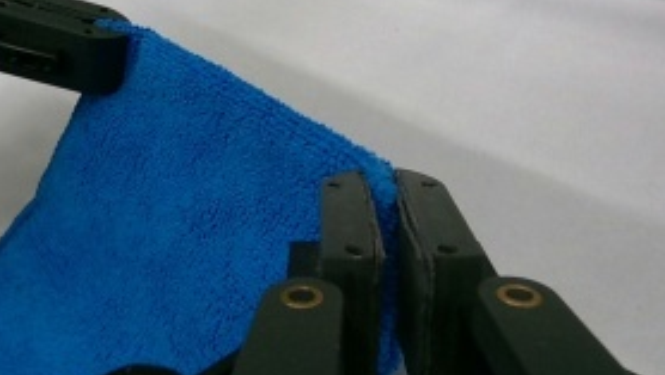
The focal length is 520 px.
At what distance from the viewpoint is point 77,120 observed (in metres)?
0.200

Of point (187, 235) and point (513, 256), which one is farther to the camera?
point (187, 235)

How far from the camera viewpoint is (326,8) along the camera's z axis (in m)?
0.224

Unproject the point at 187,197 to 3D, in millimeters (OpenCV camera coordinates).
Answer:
(-47, 3, 167)

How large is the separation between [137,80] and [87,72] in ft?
0.054

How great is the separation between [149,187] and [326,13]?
106 mm

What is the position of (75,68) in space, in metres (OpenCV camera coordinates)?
(-0.088, -0.041, 0.176)

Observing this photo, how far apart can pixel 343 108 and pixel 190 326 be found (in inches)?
3.60

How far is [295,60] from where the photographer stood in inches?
8.43

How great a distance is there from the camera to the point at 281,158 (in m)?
0.139

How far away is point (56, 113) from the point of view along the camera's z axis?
0.266 metres

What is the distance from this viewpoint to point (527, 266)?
13.7 centimetres

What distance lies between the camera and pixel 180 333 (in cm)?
15.6

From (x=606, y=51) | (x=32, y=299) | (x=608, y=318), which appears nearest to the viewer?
(x=608, y=318)

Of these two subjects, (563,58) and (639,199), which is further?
(563,58)

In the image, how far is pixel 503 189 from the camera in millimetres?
150

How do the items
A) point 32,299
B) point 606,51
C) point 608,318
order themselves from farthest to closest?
point 32,299, point 606,51, point 608,318

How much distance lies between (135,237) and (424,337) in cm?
13.0

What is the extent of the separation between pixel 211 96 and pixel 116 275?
0.230 ft

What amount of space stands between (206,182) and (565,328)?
0.124m

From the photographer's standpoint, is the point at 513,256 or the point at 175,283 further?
the point at 175,283

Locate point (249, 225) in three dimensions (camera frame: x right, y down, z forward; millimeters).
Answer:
(-23, 11, 145)

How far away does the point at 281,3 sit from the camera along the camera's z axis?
0.239 meters
